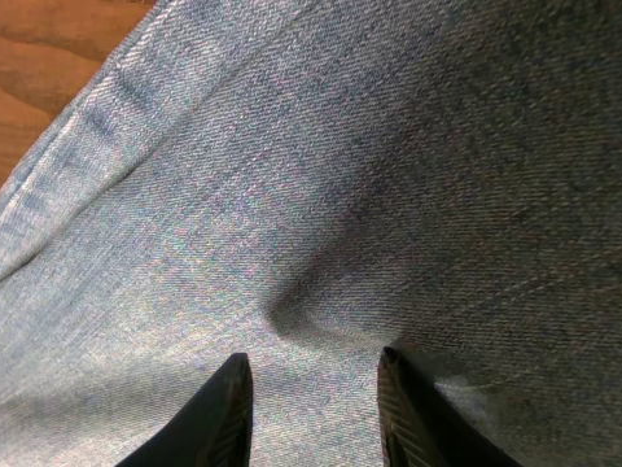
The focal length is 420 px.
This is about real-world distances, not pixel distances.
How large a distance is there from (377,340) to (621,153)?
0.195ft

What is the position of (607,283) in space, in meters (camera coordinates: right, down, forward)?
(0.050, 0.008, 0.070)

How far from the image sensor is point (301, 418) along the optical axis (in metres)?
0.118

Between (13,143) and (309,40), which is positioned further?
(13,143)

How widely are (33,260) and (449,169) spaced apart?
16.1 centimetres

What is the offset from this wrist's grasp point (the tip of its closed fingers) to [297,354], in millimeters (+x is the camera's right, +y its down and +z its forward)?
(-4, -3, 16)

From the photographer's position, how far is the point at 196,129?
103 mm

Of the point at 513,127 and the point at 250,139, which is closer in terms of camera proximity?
the point at 513,127

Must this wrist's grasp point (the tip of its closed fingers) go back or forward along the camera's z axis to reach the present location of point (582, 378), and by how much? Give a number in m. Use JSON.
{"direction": "back", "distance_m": 0.017}

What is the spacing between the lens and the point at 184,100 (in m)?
0.101

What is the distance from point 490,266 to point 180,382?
0.357 feet

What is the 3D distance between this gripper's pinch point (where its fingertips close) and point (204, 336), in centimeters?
4.6

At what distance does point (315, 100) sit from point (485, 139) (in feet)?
0.110

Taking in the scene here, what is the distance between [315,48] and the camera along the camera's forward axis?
3.22 inches

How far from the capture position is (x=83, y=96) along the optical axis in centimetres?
11.7

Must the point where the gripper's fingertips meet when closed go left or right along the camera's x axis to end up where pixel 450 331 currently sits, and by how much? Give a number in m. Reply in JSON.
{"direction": "right", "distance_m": 0.028}

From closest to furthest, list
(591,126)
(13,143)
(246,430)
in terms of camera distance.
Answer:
(591,126) < (246,430) < (13,143)

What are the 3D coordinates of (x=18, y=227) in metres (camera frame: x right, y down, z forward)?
(-0.110, -0.002, 0.158)

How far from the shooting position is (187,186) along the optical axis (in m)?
0.110

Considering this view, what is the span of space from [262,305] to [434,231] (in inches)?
1.98

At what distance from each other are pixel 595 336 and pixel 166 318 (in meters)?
0.113

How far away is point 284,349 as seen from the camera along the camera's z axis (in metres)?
0.112

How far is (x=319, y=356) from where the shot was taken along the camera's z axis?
0.352ft

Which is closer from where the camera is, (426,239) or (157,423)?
(426,239)

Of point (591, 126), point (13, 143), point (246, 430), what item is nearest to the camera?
point (591, 126)

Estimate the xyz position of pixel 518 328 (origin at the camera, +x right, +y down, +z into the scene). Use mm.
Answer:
(40, 18, 80)

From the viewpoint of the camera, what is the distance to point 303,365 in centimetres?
11.1
